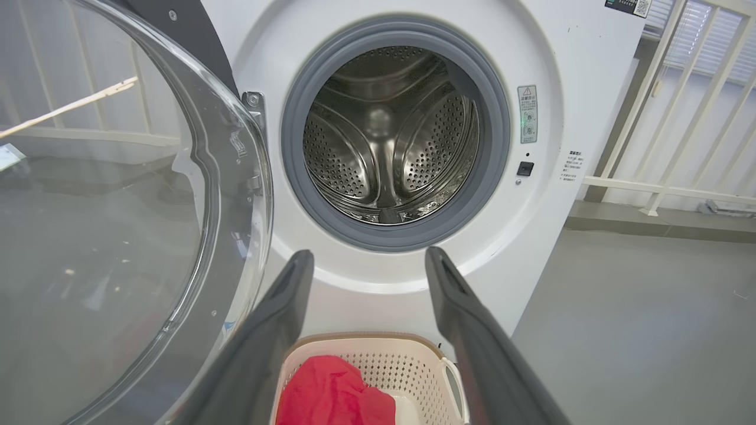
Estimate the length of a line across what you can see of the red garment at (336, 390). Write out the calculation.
Physical size ≈ 15.5 cm
Edges: (283, 390), (379, 390)
Apparent size = 379 − 283 = 96 px
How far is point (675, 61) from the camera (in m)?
1.030
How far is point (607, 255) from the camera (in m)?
1.071
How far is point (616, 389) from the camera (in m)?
0.603
